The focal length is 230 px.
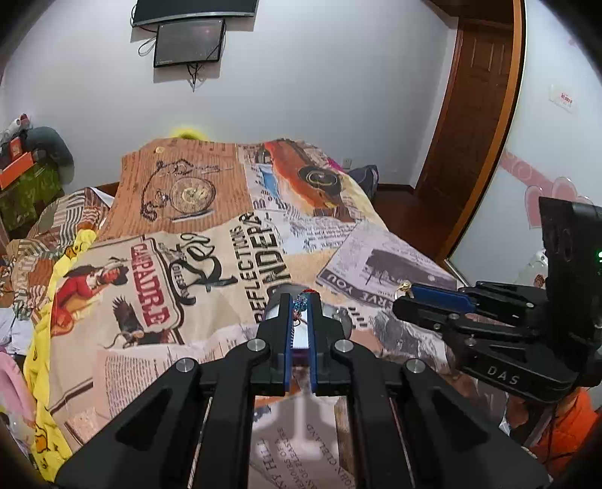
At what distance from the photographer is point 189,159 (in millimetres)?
613

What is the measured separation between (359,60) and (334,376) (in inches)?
71.07

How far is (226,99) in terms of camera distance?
116.3 centimetres

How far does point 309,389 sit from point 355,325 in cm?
10.5

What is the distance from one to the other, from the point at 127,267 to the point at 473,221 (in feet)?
4.71

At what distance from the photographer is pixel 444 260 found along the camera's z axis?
1.22 metres

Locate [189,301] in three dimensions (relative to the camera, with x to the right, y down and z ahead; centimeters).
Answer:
(-14.4, 7.6, 26.6)

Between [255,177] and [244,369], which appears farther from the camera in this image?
[255,177]

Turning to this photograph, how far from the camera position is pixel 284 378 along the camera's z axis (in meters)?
0.07

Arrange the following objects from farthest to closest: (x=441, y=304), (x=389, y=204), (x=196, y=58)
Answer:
(x=389, y=204) > (x=196, y=58) > (x=441, y=304)

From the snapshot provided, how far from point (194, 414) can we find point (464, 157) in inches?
84.21

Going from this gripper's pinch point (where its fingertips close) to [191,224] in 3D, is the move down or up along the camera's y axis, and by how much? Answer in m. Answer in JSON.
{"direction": "up", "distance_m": 0.078}

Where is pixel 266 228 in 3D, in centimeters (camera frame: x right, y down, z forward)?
(-6.0, -2.4, 39.1)

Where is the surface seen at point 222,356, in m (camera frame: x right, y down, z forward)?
(-0.082, 0.117, 0.208)

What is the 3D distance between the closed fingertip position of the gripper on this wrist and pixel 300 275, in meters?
0.20

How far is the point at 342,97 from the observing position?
1401mm

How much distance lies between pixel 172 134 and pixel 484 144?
2.25m

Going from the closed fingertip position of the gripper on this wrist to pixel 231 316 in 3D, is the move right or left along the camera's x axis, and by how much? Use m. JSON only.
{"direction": "left", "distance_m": 0.082}

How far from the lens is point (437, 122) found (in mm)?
1662

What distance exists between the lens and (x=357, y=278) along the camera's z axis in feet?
1.16

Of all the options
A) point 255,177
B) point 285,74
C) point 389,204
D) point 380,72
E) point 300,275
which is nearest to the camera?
point 300,275

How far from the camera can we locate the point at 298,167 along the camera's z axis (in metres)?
0.79

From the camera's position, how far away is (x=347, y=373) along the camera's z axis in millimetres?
70

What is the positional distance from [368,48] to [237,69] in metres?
0.94

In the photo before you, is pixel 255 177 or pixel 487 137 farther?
pixel 487 137

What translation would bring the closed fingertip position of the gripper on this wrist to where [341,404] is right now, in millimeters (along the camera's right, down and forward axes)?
(38, 122, 51)

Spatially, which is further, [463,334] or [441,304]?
[441,304]
